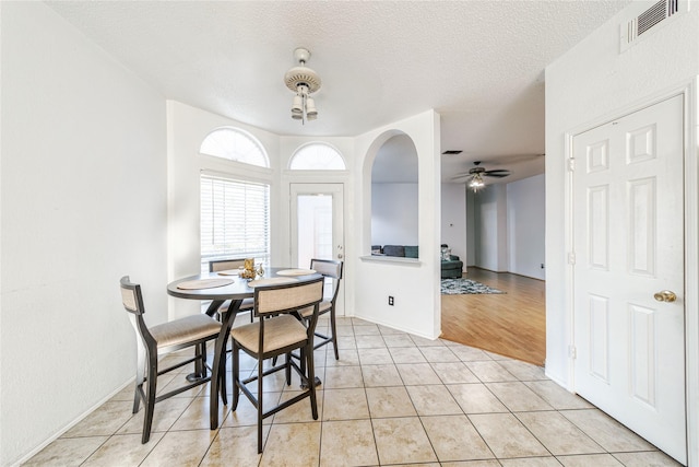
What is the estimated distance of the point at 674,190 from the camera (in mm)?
1404

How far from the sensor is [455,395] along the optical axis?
6.49 ft

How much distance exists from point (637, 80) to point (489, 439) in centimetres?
237

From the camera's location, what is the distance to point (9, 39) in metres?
1.41

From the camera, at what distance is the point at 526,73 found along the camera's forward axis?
2295 millimetres

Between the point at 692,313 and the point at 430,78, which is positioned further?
the point at 430,78

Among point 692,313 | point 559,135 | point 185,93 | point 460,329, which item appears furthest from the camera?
point 460,329

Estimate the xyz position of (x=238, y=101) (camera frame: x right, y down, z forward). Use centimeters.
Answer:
(-117, -140, 270)

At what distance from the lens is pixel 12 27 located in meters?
1.42

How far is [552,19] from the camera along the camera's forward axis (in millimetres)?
1684

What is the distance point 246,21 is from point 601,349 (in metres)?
3.27

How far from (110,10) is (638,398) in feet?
13.3

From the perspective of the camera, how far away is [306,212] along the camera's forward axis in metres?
3.80

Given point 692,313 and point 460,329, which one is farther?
point 460,329

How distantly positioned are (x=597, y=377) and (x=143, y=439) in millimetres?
3005

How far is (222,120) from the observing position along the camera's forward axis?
3076 millimetres

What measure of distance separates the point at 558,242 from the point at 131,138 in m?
3.73

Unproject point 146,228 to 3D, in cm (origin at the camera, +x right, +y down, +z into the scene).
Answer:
(-189, -5, 239)

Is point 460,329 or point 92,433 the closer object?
point 92,433

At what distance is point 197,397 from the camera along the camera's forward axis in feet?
6.47

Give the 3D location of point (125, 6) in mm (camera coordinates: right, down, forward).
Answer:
(-1380, -1397, 1570)

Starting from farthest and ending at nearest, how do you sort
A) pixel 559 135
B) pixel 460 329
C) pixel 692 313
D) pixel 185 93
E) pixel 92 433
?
pixel 460 329
pixel 185 93
pixel 559 135
pixel 92 433
pixel 692 313

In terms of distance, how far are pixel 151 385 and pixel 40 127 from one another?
169 centimetres
